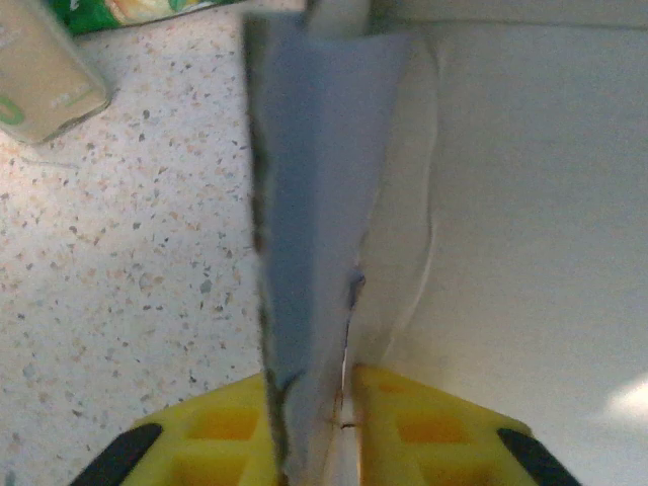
Find the depth of the spot at (142, 400).
(A) 0.132 meters (B) 0.481 meters (C) 0.312 meters (D) 0.203 meters
=> (A) 0.132 meters
Determine whether the spot at (68, 351) or the spot at (53, 198) is closer to the camera.
(A) the spot at (53, 198) (B) the spot at (68, 351)
=> (B) the spot at (68, 351)
Estimate how far from the lens the spot at (54, 143) is.
(A) 0.169 meters (B) 0.356 meters (C) 0.245 meters (D) 0.518 meters
=> (A) 0.169 meters
